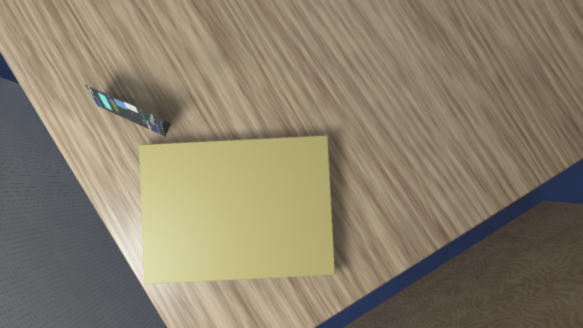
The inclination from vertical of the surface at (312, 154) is 90°.
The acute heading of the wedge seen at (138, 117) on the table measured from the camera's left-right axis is 24°.
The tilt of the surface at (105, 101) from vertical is 19°.
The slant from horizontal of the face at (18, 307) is 90°.
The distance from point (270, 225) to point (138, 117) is 209 millimeters.
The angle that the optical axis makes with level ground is 88°.
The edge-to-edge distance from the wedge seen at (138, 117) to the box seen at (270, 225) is 11 millimeters.
